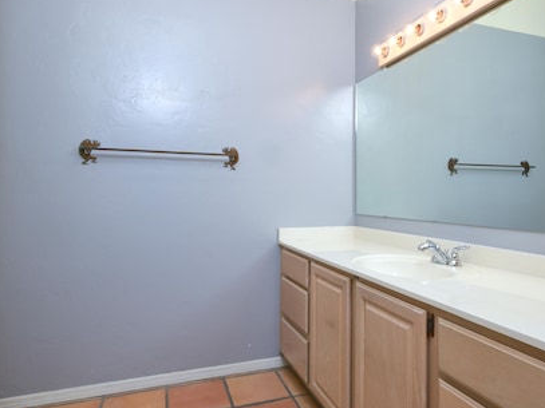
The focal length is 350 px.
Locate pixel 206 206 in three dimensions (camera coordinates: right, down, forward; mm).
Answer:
(-380, 18, 2122)

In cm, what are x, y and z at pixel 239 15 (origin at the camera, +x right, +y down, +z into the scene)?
(-19, -114, 218)

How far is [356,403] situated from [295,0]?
7.48 ft

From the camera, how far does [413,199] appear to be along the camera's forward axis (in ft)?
6.13

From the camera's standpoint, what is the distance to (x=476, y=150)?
1.52 metres

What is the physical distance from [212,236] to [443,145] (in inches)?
53.8

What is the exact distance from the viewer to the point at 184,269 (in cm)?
209

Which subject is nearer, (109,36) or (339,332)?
(339,332)

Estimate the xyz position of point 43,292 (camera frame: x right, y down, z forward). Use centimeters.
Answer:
(-118, 46, 190)

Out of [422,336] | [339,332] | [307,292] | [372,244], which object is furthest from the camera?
[372,244]

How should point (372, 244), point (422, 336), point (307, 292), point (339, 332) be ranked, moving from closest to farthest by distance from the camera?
point (422, 336) < point (339, 332) < point (307, 292) < point (372, 244)

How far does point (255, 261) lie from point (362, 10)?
1787 millimetres

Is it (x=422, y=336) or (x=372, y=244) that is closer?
(x=422, y=336)

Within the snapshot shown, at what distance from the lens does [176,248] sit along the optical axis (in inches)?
81.9

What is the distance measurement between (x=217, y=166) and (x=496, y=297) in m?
1.59

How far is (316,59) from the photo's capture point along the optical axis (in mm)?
2323

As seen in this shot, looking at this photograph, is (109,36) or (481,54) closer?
(481,54)

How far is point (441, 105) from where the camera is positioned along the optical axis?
1.72 metres

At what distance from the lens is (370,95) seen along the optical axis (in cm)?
224

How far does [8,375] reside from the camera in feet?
6.11

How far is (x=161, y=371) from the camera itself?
6.73 feet

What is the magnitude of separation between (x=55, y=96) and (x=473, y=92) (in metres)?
2.04

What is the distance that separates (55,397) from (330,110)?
228 centimetres
